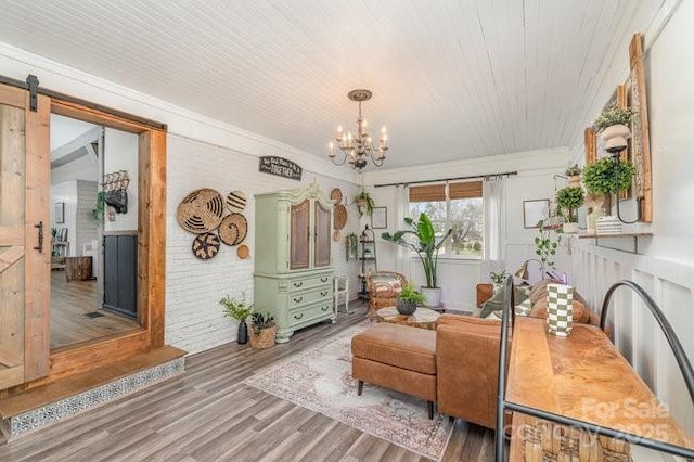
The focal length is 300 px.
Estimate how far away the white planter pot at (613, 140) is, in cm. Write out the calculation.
Edge pixels: (599, 136), (630, 136)
Real size: about 15.1 cm
Size in the image = 630 - 599 = 31 px
Depth = focal length * real size / size in the image = 300 * 15.1 / 31 = 146.1 cm
